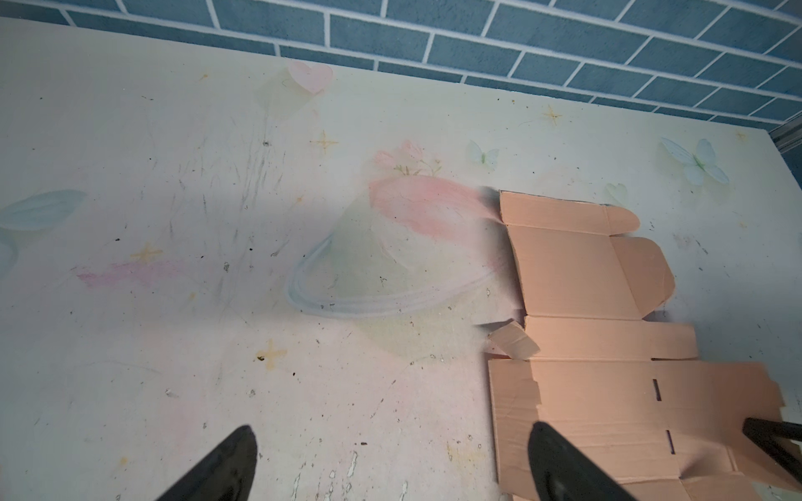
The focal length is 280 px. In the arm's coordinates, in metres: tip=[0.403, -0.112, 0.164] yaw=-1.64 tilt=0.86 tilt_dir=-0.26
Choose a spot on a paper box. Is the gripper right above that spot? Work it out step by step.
Paper box: at (602, 373)
Where the gripper would land: (347, 410)
Gap right in the image: about 0.261 m
Gap up in the image: about 0.029 m
Image right, in the arm's axes = (cos(yaw), sin(yaw)) = (cos(-1.64), sin(-1.64)) = (-0.069, -0.998)
Image up, in the arm's axes = (-sin(yaw), cos(yaw)) = (0.998, -0.069)
Move = gap right * image right + gap up * image up = 0.261 * (-0.069, -0.998) + 0.029 * (0.998, -0.069) = (0.011, -0.262) m
Target = tip + move = (0.403, -0.112) + (0.011, -0.262) = (0.414, -0.374) m
Distance to move = sqrt(0.011^2 + (-0.262)^2) = 0.262 m
Lined up (within 0.02 m)? 0.262 >= 0.02, so no
